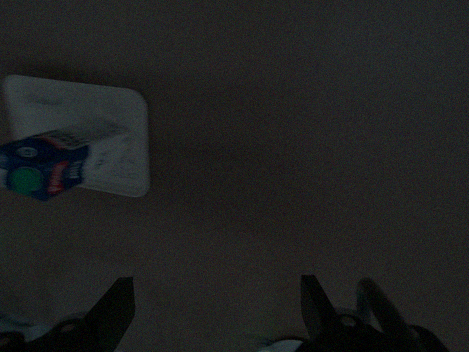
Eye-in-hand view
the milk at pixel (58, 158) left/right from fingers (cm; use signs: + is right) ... -23.5
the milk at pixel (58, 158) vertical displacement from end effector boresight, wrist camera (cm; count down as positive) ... -6.0
